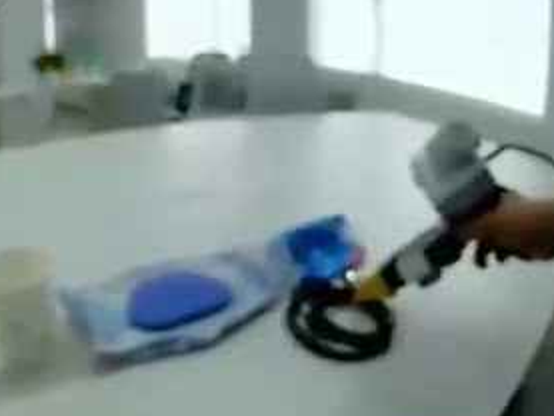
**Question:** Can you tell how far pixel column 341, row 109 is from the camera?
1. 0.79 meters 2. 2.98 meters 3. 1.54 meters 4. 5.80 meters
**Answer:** 2

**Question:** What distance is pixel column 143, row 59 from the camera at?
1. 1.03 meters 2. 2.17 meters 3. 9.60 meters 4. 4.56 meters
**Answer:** 4

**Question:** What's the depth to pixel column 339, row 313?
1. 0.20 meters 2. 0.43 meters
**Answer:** 2

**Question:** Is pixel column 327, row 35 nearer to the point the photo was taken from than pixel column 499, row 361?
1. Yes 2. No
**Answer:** 2

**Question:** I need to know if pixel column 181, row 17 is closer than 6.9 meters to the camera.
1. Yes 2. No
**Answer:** 1

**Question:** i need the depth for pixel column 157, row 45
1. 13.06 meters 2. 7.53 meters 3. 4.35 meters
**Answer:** 3

